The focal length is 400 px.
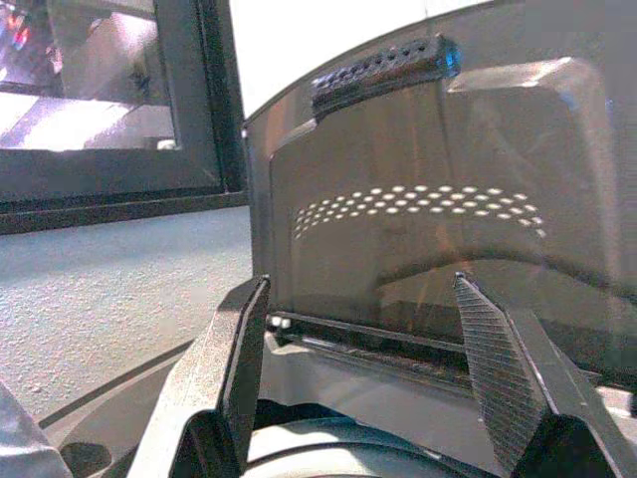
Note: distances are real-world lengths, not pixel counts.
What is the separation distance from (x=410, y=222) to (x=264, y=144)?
8.48 inches

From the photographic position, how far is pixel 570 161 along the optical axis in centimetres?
27.3

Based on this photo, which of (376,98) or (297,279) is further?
(297,279)

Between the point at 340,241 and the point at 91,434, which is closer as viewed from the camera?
the point at 91,434

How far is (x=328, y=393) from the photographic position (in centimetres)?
42.0

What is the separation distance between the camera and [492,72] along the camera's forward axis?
300mm

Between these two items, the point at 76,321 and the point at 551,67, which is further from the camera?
the point at 76,321

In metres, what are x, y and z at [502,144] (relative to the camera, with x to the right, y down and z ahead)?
(0.139, -0.068, 0.304)

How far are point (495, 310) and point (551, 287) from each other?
243 millimetres

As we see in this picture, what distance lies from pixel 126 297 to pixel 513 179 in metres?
0.51

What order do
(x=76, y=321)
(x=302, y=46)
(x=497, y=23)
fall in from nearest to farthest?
(x=497, y=23), (x=76, y=321), (x=302, y=46)

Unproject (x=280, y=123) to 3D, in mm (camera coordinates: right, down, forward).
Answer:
(-46, -129, 471)

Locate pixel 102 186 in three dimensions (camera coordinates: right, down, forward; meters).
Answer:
(-0.300, -0.066, 0.553)

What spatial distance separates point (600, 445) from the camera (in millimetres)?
62

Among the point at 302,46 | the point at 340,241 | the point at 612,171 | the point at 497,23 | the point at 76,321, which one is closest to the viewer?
the point at 612,171

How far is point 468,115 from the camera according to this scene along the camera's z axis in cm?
31.8

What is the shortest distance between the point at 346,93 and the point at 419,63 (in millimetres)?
81

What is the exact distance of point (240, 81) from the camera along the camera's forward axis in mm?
655

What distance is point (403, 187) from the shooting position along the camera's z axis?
37.4 cm

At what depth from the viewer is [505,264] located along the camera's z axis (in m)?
0.32

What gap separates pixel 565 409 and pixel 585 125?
0.850ft

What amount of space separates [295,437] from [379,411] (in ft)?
0.41

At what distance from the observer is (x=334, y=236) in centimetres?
43.9
